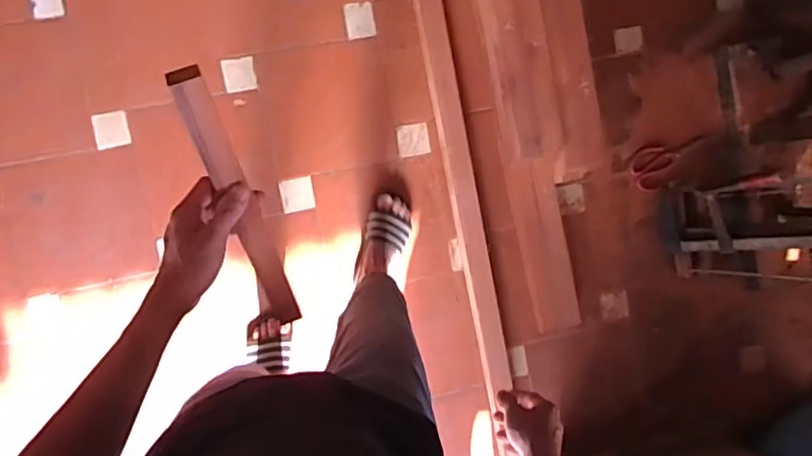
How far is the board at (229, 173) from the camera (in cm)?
63.7
